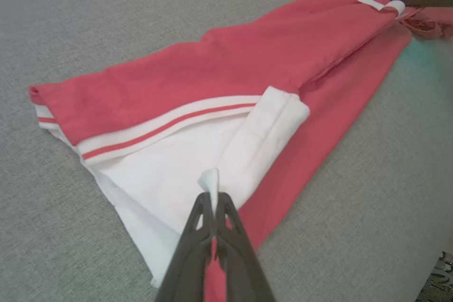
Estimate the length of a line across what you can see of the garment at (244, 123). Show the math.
True size: about 18.7 cm
Edges: (213, 29), (277, 224)
Size in the image = sqrt((277 - 213)^2 + (224 - 29)^2) = 205 px
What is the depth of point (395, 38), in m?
0.305
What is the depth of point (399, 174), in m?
0.239
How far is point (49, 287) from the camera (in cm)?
13.5
